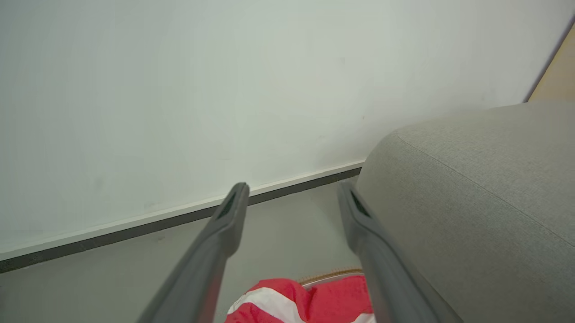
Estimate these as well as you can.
For this image, determine the depth of the surface at column 76, row 114.

About 419 millimetres from the camera.

How far is the clothing at pixel column 310, row 300 from me, looking through this camera?

Maybe 374 millimetres.

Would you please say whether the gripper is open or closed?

The gripper is open, with a clear gap between its two fingers.

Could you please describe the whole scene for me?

Two dark gripper fingers reach up from the bottom of the view, with red and white fabric and a thin curved brownish rim near them. A large grey upholstered piece of furniture stands on the right. Behind them are a grey floor and a plain white wall with a dark strip along its base.

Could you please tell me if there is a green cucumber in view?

No, there is no green cucumber in view.

